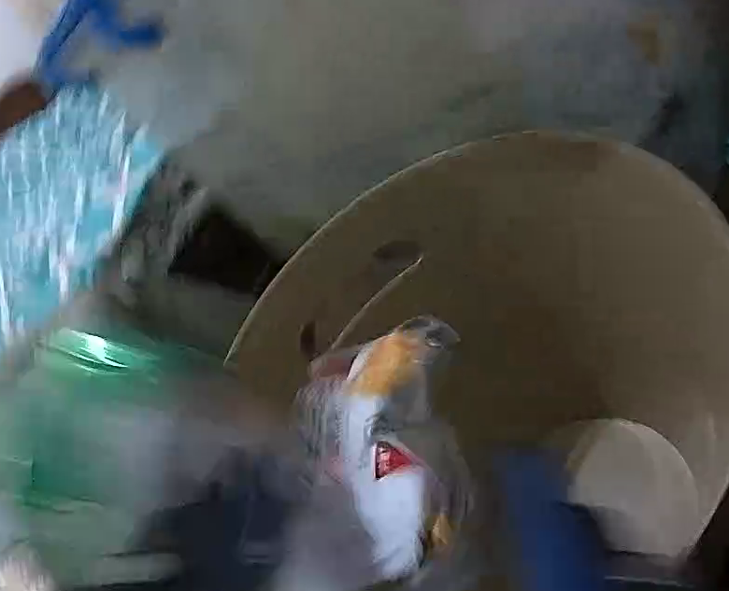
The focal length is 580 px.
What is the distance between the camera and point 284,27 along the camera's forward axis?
23.5 cm

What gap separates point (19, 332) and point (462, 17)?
22.94 inches

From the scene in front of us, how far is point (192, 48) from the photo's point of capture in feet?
0.928

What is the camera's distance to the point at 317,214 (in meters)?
0.389

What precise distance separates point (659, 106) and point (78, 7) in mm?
318

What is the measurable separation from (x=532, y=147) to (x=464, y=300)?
8.6 cm

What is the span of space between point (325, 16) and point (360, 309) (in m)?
0.136

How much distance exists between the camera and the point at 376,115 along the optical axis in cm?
26.3

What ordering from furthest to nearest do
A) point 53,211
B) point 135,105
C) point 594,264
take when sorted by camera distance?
point 53,211 → point 135,105 → point 594,264

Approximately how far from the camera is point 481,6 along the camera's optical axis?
194 mm

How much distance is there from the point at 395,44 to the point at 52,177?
5.528 ft

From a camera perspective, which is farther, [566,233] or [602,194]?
[566,233]

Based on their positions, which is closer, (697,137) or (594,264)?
(594,264)

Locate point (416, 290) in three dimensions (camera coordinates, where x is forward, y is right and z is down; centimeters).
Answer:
(27.9, 2.5, -0.2)

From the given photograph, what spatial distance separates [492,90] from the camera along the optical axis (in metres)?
0.227

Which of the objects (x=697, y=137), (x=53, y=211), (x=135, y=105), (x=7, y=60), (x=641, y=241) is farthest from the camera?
(x=7, y=60)

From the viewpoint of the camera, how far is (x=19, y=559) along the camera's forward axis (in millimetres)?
244

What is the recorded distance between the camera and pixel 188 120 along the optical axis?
38.2 cm

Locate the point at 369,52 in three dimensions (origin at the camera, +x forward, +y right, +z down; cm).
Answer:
(23.0, 0.2, -10.3)

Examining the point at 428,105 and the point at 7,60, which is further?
the point at 7,60

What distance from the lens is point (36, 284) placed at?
0.661 m

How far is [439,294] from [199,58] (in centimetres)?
18.2

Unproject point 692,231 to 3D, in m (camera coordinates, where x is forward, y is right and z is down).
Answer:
(0.177, 0.113, -0.024)
